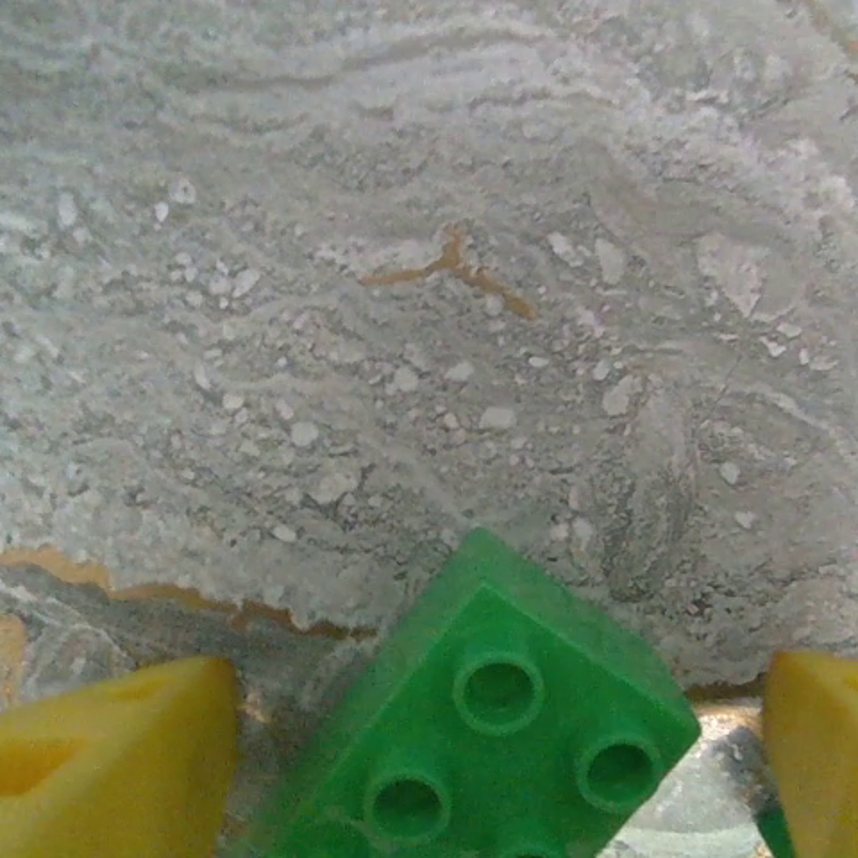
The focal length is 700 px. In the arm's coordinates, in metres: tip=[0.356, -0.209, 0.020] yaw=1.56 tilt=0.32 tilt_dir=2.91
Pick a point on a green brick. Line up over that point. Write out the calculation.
Green brick: at (488, 733)
Where the gripper would land: (497, 694)
Offset right in the picture ≈ -0.002 m
Offset up in the picture ≈ 0.007 m, after correcting for the viewing angle (in raw pixels, the point is below the landing spot)
Picture right, in the arm's axes = (cos(yaw), sin(yaw)) = (cos(1.56), sin(1.56)) = (0.011, 1.000)
Picture up, in the arm's axes = (-sin(yaw), cos(yaw)) = (-1.000, 0.011)
Move = offset right × picture right + offset up × picture up = -0.002 × (0.011, 1.000) + 0.007 × (-1.000, 0.011) = (-0.007, -0.002) m
Target = tip + move = (0.356, -0.209) + (-0.007, -0.002) = (0.349, -0.211) m
Length of the move = √((-0.007)² + (-0.002)²) = 0.007 m
Lined up before the move (within 0.02 m)? 0.007 < 0.02, so yes
